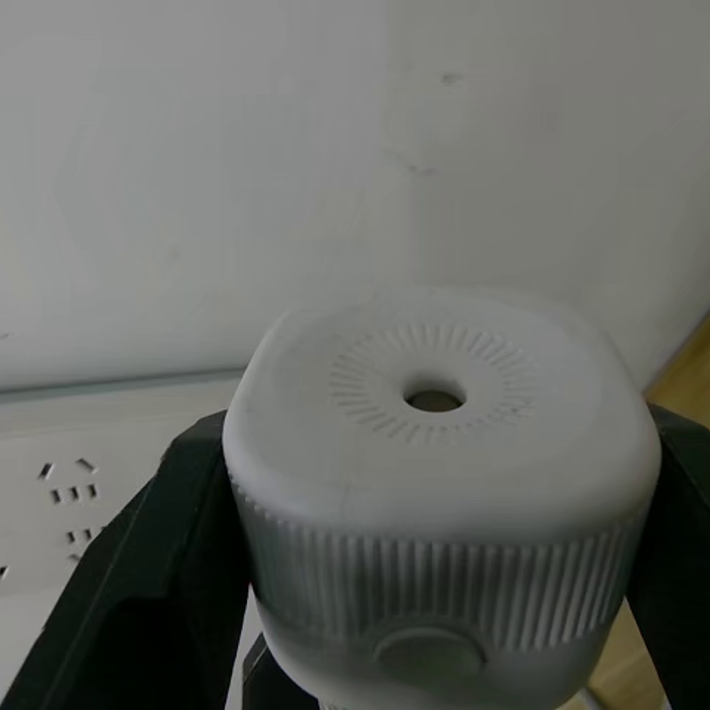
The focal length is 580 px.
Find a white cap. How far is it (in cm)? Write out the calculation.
Pixel: (443, 553)
Edges: (238, 499), (648, 499)
Apparent size = 648 - 238 = 410 px
Real size ~ 4.8 cm
Distance = focal length * real size / apparent size = 580 * 4.8 / 410 = 6.8 cm
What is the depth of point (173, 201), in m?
0.18
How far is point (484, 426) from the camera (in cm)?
7.1
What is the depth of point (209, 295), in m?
0.20
